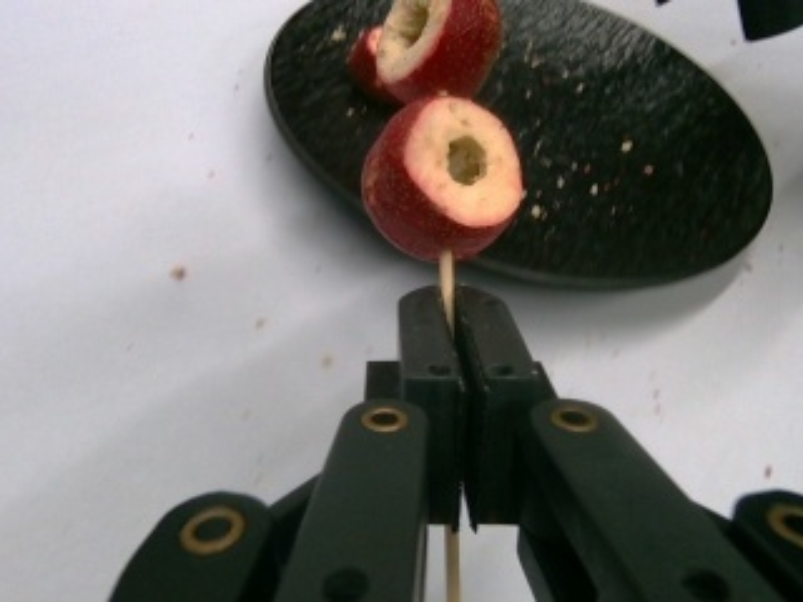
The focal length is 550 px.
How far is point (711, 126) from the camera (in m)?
0.239
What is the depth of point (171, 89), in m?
0.228
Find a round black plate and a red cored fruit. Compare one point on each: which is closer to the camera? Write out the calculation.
Round black plate: at (648, 174), depth ≈ 22.2 cm
Red cored fruit: at (440, 38), depth ≈ 9.5 cm
Compare the depths: 9.5 < 22.2
Closer to the camera: red cored fruit
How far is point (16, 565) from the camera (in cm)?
12.0
